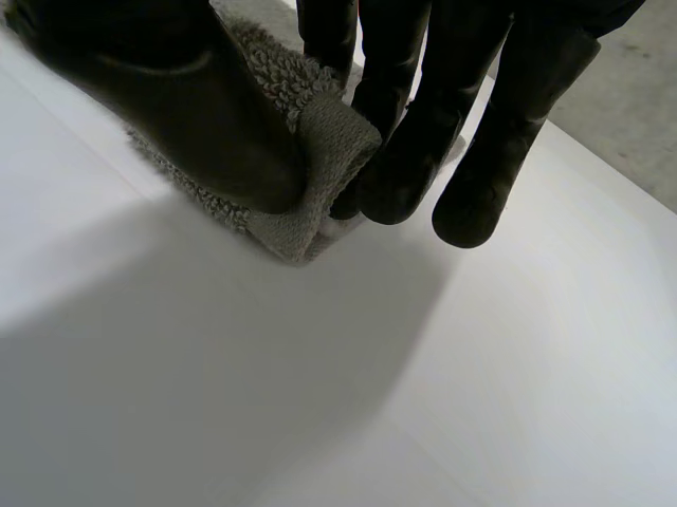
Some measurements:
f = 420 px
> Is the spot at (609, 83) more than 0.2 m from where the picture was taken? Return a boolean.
true
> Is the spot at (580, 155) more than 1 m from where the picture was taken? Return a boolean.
false
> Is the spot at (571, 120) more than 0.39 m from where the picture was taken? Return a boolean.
true
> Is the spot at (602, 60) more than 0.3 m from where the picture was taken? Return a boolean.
true
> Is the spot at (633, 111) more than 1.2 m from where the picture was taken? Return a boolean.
false
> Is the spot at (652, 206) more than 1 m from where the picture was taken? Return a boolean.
false
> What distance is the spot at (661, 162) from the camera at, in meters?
0.500 m
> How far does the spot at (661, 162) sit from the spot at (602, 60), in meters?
0.143 m
